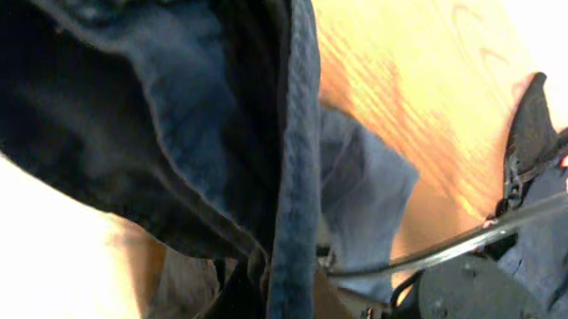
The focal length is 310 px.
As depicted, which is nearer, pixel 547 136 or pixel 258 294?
pixel 258 294

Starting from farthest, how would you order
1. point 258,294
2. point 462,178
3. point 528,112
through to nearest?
point 528,112, point 462,178, point 258,294

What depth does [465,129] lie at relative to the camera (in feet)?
1.609

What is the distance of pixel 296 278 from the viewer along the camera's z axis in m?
0.074

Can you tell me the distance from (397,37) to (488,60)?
23.2 cm

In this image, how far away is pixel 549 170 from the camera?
644 mm

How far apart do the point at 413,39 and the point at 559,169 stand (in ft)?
1.795

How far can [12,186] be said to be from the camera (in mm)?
195

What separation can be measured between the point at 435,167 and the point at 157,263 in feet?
1.290

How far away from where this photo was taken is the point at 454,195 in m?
0.492

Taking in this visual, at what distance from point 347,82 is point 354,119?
4.5cm

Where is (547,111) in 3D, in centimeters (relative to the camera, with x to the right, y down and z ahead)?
(54.9, -10.0, 63.9)

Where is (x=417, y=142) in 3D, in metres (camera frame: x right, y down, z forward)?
(0.185, -0.024, 0.425)

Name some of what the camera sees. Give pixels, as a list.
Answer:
- navy hem (296, 156)

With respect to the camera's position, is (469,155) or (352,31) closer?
(352,31)

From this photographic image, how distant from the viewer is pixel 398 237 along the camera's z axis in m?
0.424

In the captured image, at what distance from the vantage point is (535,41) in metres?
0.563

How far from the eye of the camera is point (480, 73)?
498 millimetres
